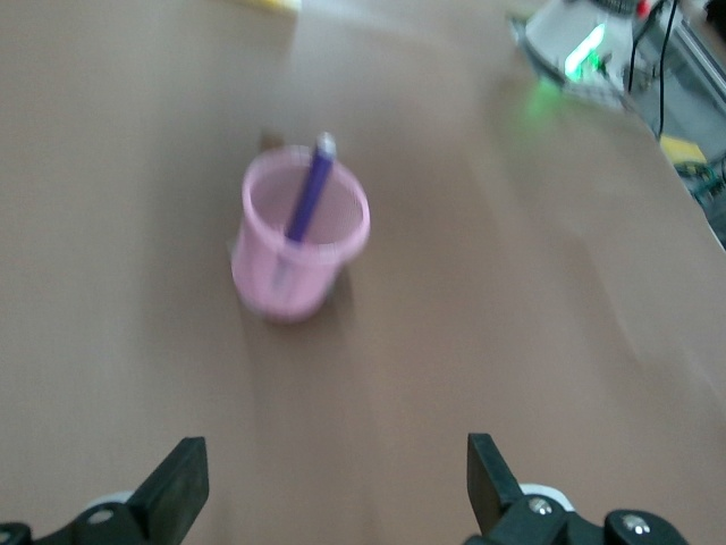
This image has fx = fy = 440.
> Could you work out the distance between the holder at (284,267) and point (389,483)? Round it. Not visible? Then just say 'missing'.
About 0.18 m.
> What depth does the camera see the purple pen at? Round it. Not visible? Then just say 'missing'.
About 0.30 m.
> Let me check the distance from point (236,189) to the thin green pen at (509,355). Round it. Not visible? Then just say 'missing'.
missing
> What depth does the camera see point (83,159) at? Round it.
About 0.37 m.
